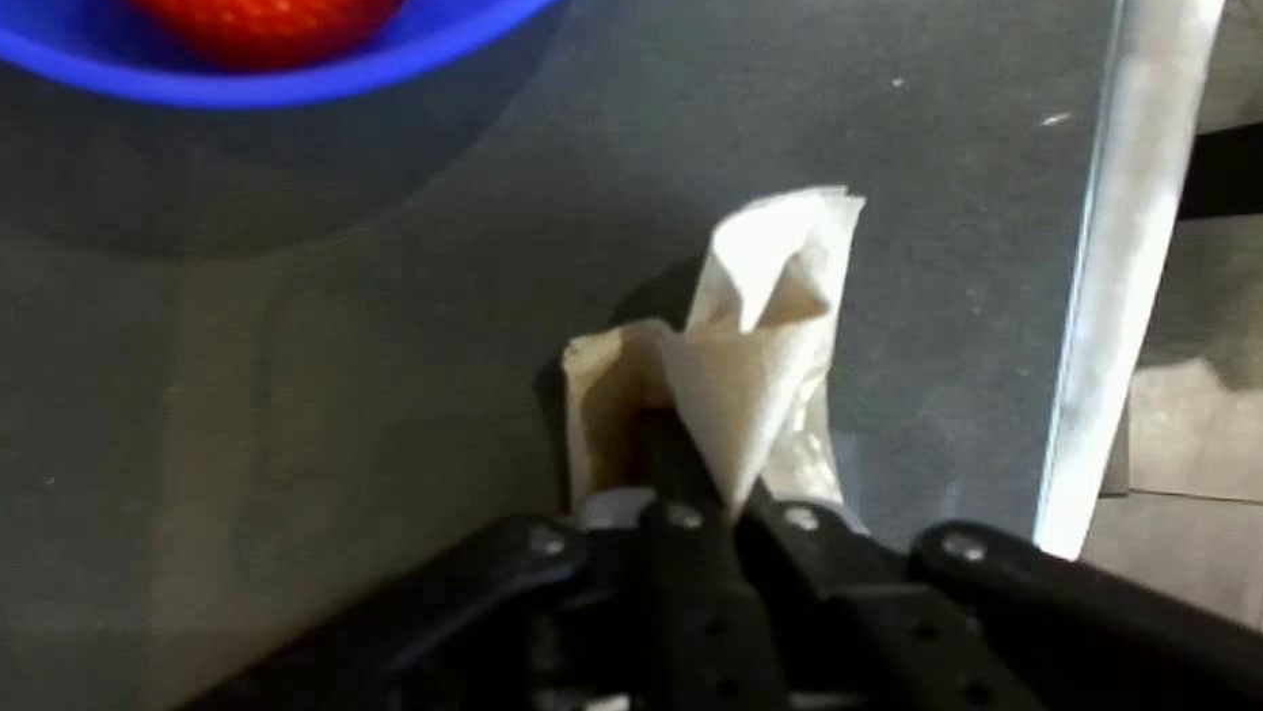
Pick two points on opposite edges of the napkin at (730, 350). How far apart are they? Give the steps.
Physical size ≈ 4.2 cm
Opposite edges: (570, 339), (831, 358)
Apparent size = √((831 − 570)² + (358 − 339)²) = 262 px
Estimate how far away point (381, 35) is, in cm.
14.5
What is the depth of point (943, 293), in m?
0.172
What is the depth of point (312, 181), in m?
0.171
